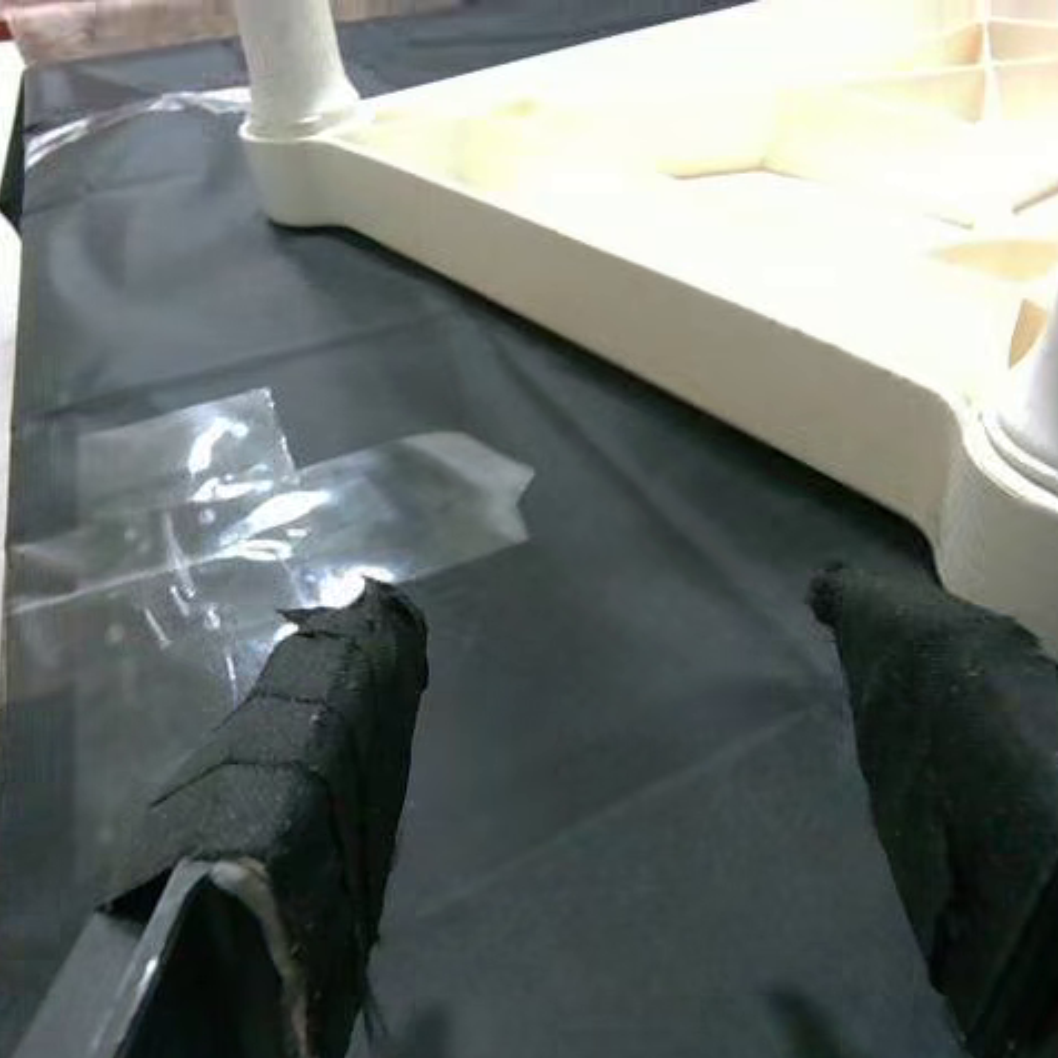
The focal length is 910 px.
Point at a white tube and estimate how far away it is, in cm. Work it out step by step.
Location: (303, 90)
Edges: (250, 71), (340, 61)
Size in pixels = sqrt((340 - 250)**2 + (71 - 61)**2) = 91 px
Real size ~ 3.5 cm
Distance = focal length * real size / size in pixels = 910 * 3.5 / 91 = 35.0 cm
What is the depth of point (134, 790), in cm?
16.8
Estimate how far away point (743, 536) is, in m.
0.21
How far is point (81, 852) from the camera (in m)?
0.16
